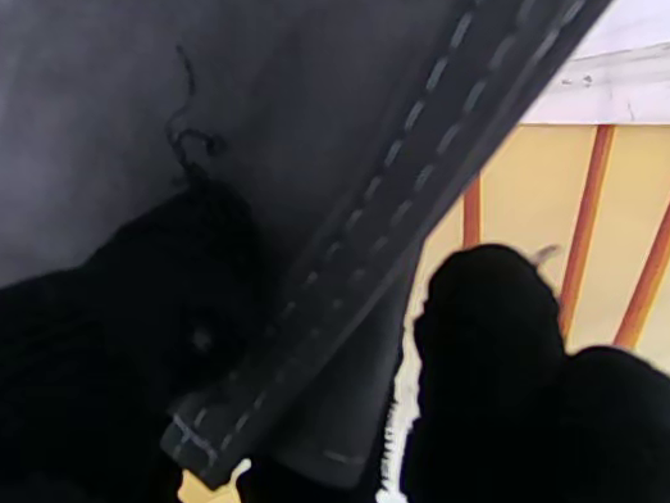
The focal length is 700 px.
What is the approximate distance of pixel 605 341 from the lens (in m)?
0.490

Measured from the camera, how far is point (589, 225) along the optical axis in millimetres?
512

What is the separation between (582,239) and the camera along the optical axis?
51.1 cm

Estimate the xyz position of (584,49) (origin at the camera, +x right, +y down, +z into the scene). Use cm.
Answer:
(12.7, -10.4, 40.4)

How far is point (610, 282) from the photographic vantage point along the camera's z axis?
1.618 feet

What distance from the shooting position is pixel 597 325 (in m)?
0.486

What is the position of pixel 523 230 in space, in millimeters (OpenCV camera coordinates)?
(130, -13, 528)

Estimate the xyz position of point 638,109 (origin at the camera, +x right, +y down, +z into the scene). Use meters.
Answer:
(0.188, -0.087, 0.489)

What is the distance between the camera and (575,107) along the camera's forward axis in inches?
19.78

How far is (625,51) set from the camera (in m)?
0.402

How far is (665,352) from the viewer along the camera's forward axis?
467 millimetres

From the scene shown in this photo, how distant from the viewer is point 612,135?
0.530 meters
